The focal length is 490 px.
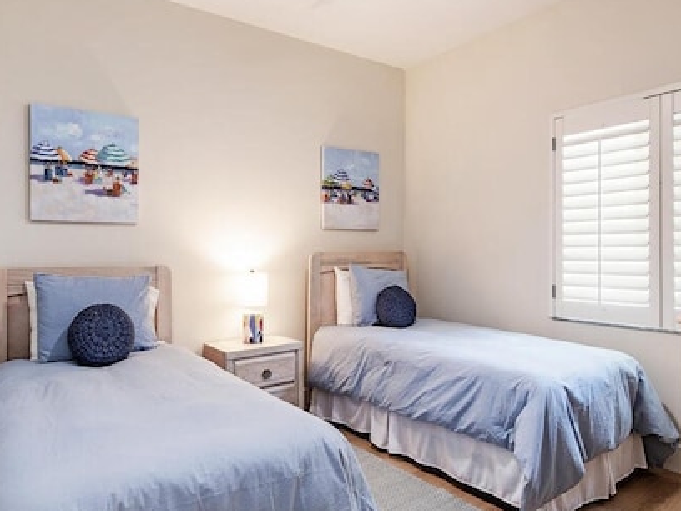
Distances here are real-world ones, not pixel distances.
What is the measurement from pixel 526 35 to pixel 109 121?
108 inches

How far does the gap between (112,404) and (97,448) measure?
38 cm

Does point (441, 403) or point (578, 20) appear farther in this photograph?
point (578, 20)

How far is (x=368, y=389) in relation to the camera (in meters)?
2.95

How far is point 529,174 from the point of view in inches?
134

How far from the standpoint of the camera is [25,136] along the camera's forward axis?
2538mm

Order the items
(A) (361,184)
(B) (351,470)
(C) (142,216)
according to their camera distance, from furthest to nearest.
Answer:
(A) (361,184) > (C) (142,216) > (B) (351,470)

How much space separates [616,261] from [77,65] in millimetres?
3281

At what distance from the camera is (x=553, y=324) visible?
129 inches

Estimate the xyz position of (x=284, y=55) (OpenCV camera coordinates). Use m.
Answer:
(-0.41, -1.44, 3.56)

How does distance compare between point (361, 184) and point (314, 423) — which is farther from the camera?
point (361, 184)

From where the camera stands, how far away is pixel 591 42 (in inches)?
121

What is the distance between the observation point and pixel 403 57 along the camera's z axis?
405 centimetres

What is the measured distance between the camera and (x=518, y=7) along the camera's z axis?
10.8ft

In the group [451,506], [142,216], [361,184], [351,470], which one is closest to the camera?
[351,470]

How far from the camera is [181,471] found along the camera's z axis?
123 centimetres

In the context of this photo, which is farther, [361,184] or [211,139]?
[361,184]

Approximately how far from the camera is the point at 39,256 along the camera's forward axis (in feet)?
8.48

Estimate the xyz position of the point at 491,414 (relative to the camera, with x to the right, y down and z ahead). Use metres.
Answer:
(0.68, 0.72, 2.28)

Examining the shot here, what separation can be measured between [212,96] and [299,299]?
1539 mm

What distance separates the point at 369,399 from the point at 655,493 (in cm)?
147

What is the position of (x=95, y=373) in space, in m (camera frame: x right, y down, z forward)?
(-1.06, 0.51, 2.07)

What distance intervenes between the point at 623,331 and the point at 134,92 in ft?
10.5
